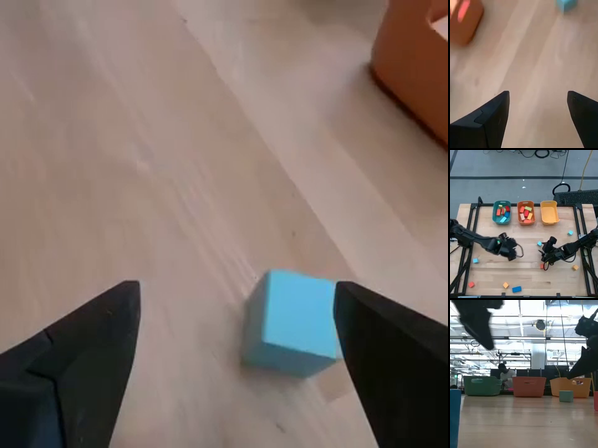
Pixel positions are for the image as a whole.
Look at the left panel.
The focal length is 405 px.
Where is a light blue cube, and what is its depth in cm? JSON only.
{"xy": [294, 321], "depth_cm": 14.7}
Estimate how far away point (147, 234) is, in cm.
18.9
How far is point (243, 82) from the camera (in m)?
0.261
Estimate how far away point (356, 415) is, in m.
0.161
